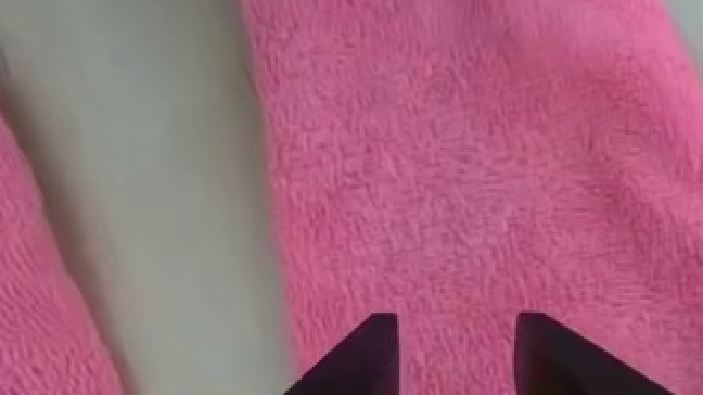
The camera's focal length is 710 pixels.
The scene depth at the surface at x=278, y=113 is 9 inches.
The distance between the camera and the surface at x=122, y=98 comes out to 9 inches.
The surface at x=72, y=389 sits 7 inches from the camera.
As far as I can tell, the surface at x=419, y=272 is 8 inches from the camera.
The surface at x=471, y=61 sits 9 inches from the camera.
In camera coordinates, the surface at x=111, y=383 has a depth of 8 inches.
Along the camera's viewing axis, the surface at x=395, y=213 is 8 inches out.
